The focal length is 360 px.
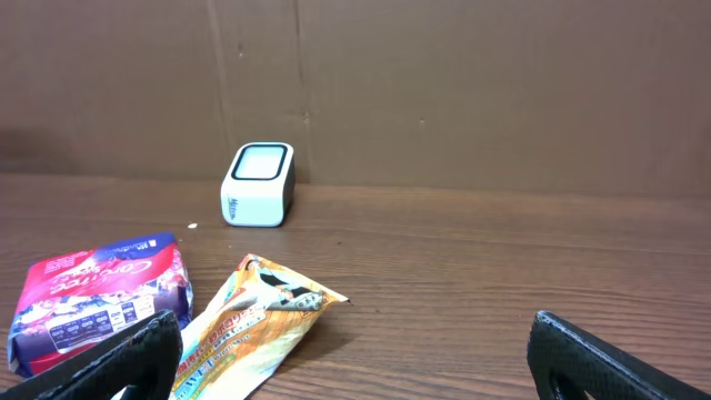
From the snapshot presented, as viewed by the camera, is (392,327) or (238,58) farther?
(238,58)

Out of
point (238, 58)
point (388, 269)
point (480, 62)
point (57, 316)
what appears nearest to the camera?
point (57, 316)

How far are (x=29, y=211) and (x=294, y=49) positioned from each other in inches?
19.87

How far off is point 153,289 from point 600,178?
2.105 ft

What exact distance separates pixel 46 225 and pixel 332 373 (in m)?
0.520

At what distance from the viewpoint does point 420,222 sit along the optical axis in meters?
0.519

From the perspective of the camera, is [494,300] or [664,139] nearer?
[494,300]

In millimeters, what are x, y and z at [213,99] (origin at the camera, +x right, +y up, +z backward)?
(-239, 171, -620)

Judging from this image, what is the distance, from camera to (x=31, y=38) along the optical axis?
0.625 meters

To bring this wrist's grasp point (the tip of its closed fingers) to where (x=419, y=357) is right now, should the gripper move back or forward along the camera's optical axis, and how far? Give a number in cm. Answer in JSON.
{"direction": "forward", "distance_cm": 21.2}

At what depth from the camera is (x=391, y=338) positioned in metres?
0.327

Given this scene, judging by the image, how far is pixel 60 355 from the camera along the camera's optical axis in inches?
11.38

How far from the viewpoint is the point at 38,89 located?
2.183ft

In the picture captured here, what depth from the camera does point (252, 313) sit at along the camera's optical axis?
0.956 feet

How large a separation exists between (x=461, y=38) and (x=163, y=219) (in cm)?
51.9

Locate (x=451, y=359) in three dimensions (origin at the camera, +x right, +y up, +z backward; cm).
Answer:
(8.4, -13.6, -30.4)

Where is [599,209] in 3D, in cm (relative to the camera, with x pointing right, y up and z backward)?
(37.3, -1.7, -54.0)

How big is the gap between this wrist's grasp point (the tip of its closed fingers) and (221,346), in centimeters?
22.4

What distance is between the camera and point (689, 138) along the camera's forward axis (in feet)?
1.744

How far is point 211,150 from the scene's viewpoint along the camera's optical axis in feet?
2.171

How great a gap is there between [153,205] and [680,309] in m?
0.698

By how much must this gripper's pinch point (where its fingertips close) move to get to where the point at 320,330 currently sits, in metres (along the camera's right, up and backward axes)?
(-0.030, -0.089, -0.242)

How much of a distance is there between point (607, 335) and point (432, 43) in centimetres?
42.5

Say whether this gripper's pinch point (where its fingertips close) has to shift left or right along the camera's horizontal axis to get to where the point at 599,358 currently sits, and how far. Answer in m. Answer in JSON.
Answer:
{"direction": "right", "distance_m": 0.048}

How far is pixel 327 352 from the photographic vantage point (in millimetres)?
314

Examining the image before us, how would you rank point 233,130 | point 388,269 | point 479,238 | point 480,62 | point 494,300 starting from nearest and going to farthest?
point 494,300
point 388,269
point 479,238
point 480,62
point 233,130
